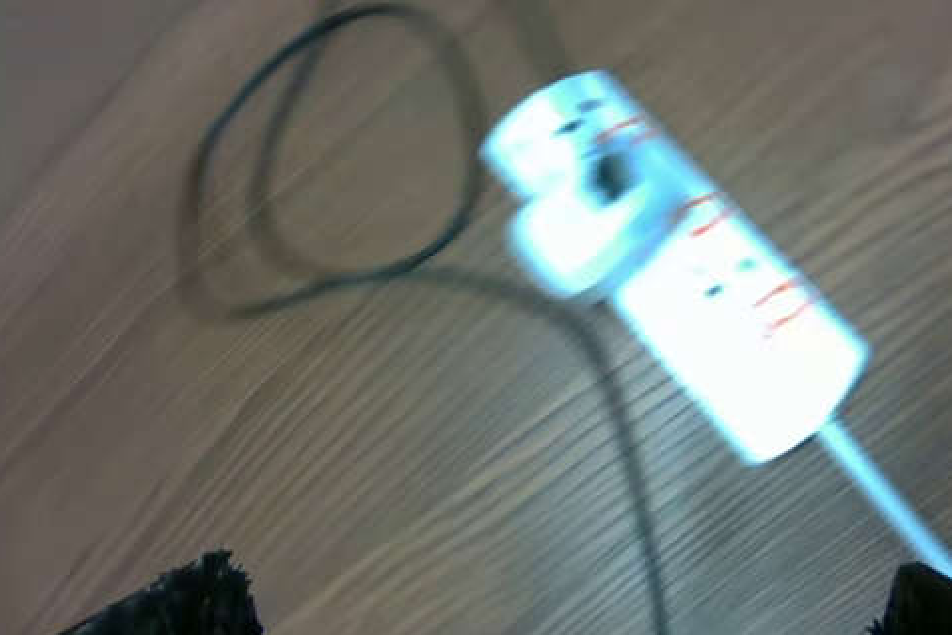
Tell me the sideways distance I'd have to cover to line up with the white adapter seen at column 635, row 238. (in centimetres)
2.4 centimetres right
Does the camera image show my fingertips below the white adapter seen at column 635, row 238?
yes
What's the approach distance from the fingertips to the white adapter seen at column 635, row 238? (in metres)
0.193 metres
